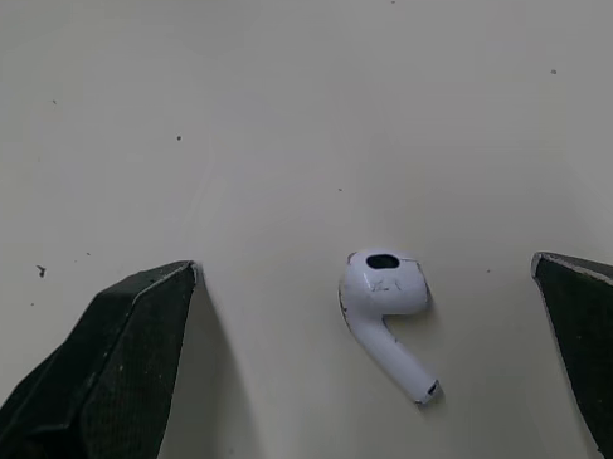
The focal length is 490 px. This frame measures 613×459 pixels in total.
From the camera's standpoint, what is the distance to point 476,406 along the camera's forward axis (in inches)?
3.73

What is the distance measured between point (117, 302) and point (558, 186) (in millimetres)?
91

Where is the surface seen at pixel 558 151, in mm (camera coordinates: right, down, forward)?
(56, -18, 107)

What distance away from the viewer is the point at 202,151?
0.11 meters

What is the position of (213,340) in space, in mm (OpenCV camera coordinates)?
(-19, 23, 102)

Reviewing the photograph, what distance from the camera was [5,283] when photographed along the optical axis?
0.11 m

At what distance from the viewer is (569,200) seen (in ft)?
0.34

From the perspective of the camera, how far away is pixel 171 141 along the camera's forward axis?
113mm

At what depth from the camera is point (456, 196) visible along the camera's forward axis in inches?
4.14

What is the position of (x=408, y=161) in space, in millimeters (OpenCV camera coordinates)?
(23, -15, 108)

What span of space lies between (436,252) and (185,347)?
0.06 meters

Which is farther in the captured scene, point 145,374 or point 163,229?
point 163,229

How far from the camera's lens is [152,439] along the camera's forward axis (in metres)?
0.08

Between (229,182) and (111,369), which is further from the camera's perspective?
(229,182)

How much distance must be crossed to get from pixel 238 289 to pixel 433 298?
4.1 cm

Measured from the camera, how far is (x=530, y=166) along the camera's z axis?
0.349 feet

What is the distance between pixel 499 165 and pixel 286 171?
4.7 centimetres

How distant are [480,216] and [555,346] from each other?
0.03 m

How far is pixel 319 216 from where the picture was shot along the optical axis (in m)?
0.11

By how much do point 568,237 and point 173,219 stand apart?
0.09 metres

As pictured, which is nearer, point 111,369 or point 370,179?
point 111,369
